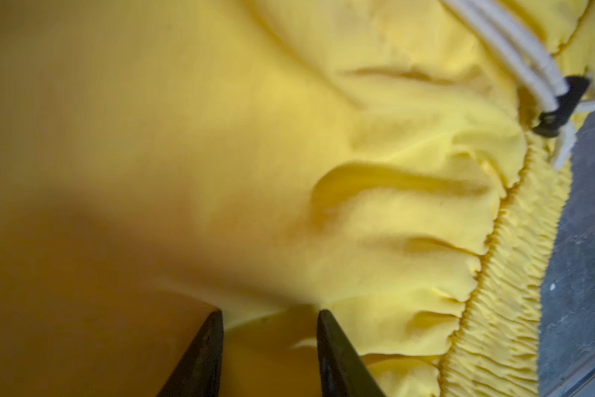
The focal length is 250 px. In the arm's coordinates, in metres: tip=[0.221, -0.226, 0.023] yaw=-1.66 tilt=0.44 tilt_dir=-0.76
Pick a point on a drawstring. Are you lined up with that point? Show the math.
Drawstring: pixel (558, 92)
Where the gripper would land: (268, 327)
Offset right in the image: about 0.118 m
Offset up in the image: about 0.083 m
Image right, in the arm's axes = (cos(yaw), sin(yaw)) = (cos(-1.66), sin(-1.66)) = (-0.089, -0.996)
Image up, in the arm's axes = (-sin(yaw), cos(yaw)) = (0.996, -0.089)
Move = offset right * image right + offset up * image up = 0.118 * (-0.089, -0.996) + 0.083 * (0.996, -0.089) = (0.072, -0.125) m
Goal = tip + move = (0.221, -0.226) + (0.072, -0.125) = (0.293, -0.351) m
Distance to move = sqrt(0.072^2 + (-0.125)^2) = 0.144 m
Lined up (within 0.02 m)? 0.144 >= 0.02, so no
